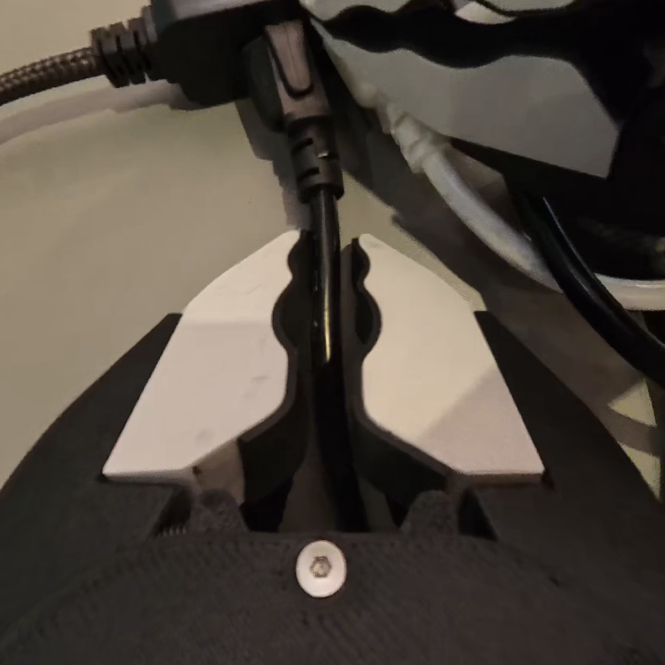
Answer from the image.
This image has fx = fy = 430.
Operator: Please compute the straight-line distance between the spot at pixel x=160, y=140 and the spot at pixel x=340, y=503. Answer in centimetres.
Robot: 13.8
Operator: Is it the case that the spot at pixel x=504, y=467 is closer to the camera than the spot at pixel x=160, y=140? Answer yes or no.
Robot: yes
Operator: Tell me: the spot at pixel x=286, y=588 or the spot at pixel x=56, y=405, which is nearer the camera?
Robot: spot at pixel x=286, y=588
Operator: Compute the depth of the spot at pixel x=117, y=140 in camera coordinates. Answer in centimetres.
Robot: 15.0
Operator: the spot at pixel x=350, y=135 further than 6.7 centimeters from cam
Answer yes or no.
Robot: yes
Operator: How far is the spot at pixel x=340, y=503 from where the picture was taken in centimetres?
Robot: 13.8
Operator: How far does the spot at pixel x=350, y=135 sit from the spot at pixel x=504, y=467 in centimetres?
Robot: 12.6
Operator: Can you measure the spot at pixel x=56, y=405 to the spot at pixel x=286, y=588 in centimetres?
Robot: 12.1
